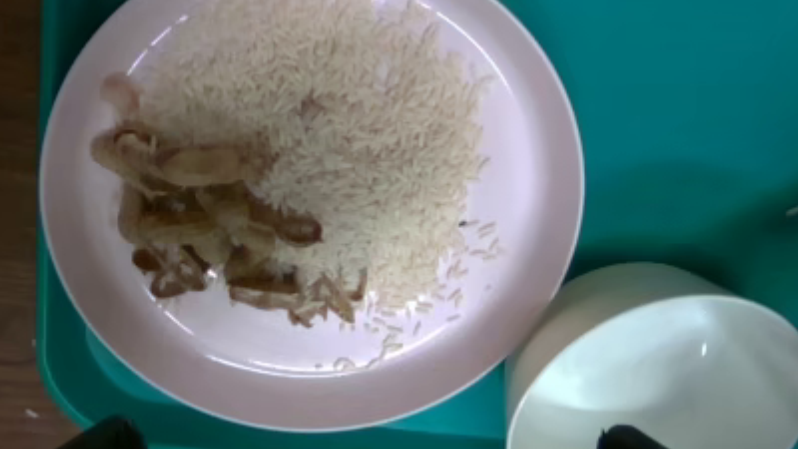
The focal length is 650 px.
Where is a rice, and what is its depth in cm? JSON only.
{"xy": [298, 72], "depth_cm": 21.2}
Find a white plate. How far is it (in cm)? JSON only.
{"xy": [272, 376], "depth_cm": 26.5}
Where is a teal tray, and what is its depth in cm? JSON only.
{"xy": [759, 2], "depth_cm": 22.7}
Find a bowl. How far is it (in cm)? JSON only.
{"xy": [661, 356], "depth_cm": 28.5}
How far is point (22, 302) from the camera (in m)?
0.252
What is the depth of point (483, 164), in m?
0.234
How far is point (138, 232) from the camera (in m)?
0.226
